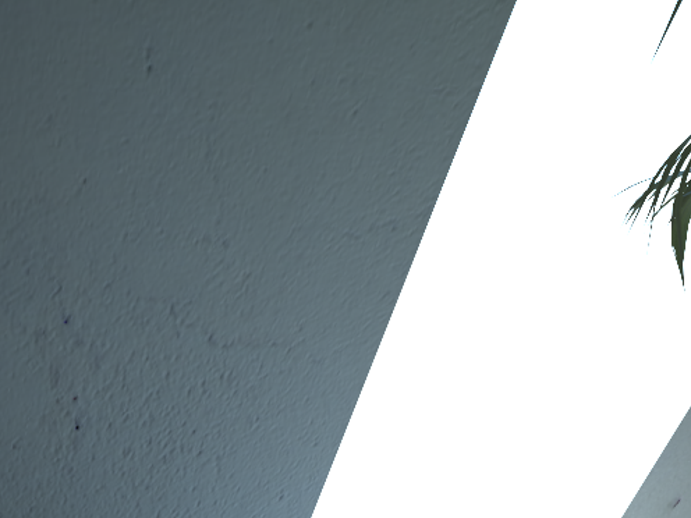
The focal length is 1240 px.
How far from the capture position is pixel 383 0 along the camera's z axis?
5.03 ft

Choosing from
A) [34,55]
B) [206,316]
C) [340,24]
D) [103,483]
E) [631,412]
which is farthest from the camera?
[631,412]

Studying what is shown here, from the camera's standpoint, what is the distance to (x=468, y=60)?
1624 mm

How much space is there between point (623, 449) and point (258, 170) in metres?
1.13

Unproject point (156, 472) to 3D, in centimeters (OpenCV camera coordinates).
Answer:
(-30, 34, 193)

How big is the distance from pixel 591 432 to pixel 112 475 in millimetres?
1054

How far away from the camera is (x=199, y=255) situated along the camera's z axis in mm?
1686

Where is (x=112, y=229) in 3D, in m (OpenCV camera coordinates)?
(-0.31, -0.04, 1.62)

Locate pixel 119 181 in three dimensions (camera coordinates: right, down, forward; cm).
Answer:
(-29, -10, 157)

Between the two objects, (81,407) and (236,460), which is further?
(236,460)

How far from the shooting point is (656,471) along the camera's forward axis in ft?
7.66

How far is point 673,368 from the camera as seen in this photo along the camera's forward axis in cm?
229

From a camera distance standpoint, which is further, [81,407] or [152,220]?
[81,407]

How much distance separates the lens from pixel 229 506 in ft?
6.65

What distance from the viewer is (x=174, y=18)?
4.79 ft

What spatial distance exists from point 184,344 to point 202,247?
0.58ft

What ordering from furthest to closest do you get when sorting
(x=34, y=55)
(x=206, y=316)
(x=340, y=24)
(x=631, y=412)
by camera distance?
(x=631, y=412) > (x=206, y=316) > (x=340, y=24) > (x=34, y=55)

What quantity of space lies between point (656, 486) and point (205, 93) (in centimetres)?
130

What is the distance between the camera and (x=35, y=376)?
1.73 meters

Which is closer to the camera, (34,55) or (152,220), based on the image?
(34,55)

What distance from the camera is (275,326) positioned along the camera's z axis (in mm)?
1809

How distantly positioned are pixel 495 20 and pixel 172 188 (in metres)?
0.47

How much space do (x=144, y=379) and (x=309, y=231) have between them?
0.33 meters
